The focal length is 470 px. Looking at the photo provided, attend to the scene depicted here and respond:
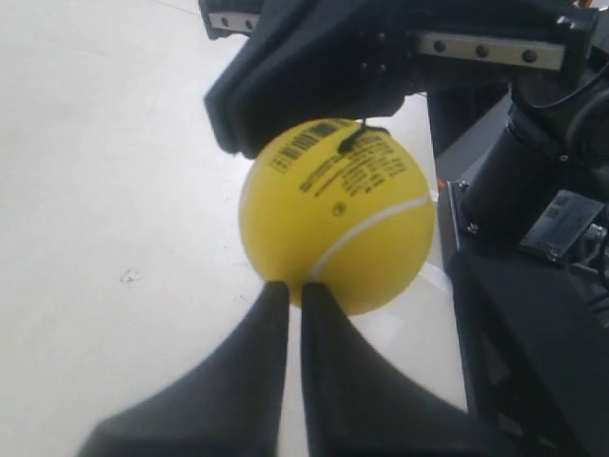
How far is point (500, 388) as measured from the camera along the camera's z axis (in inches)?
11.76

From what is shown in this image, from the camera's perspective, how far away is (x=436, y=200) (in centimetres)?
48.0

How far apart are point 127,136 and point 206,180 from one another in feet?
0.291

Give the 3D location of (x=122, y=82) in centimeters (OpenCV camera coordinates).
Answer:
(-19.2, -13.3, 50.3)

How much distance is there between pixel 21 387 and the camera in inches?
9.15

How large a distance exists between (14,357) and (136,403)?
2.65 inches

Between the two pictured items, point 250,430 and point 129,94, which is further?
point 129,94

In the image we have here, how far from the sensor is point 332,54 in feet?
0.585

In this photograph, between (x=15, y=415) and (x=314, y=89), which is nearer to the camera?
(x=314, y=89)

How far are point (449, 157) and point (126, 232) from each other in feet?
3.311

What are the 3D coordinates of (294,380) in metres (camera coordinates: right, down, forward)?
(-0.005, 0.102, 0.278)

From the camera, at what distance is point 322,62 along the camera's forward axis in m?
0.178

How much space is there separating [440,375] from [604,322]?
14.8 cm

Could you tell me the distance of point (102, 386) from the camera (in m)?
0.243

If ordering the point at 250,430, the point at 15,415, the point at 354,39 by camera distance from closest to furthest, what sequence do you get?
the point at 250,430 → the point at 354,39 → the point at 15,415

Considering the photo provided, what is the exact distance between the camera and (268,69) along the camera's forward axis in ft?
0.555

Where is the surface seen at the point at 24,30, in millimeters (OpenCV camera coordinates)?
(-318, -202, 541)

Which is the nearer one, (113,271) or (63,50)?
(113,271)

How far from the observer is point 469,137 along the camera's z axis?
3.747ft

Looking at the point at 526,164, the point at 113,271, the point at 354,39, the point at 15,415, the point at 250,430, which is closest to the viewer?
the point at 250,430

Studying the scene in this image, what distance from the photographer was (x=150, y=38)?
0.619 m

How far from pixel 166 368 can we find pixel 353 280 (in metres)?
0.168

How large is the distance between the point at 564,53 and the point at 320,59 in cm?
8.5
